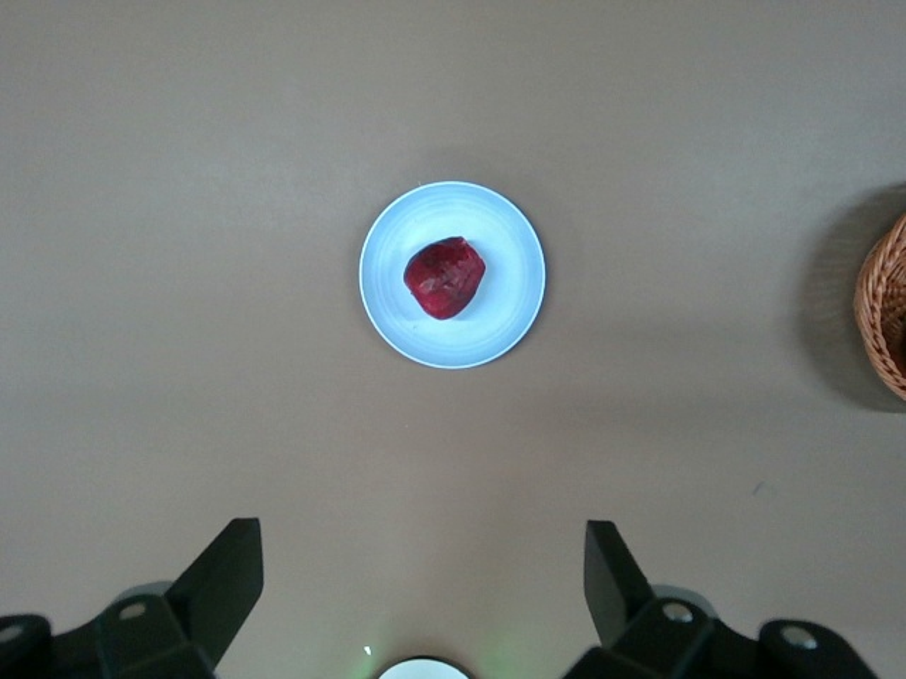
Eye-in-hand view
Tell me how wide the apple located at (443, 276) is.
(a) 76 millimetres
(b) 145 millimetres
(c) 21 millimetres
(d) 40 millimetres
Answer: (a)
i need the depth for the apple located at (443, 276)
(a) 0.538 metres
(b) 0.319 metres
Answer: (a)
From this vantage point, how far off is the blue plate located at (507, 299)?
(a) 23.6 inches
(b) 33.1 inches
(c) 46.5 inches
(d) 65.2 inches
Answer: (a)
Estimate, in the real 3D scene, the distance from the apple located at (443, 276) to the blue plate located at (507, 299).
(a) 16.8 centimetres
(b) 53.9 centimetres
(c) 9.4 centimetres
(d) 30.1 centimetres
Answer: (c)
